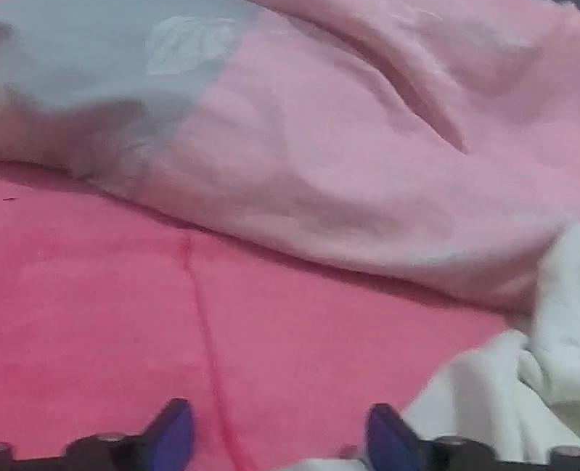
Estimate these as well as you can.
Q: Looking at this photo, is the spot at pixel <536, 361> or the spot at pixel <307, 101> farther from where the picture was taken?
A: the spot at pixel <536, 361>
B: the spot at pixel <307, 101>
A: B: the spot at pixel <307, 101>
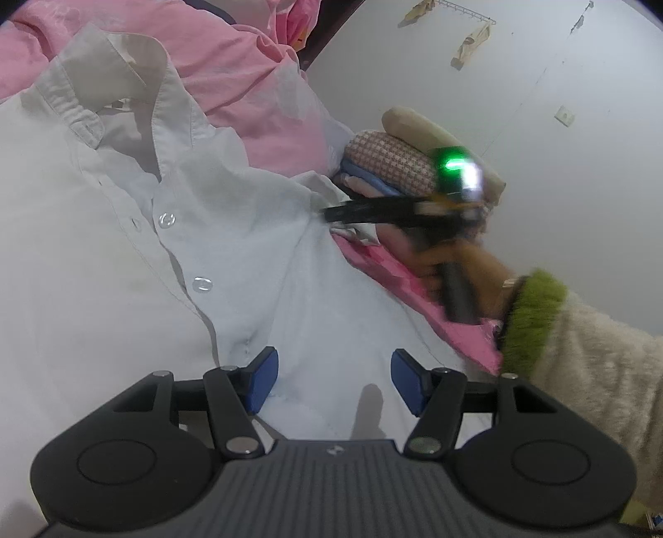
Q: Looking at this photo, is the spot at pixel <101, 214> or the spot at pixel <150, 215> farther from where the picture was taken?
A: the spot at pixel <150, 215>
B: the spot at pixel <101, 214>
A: A: the spot at pixel <150, 215>
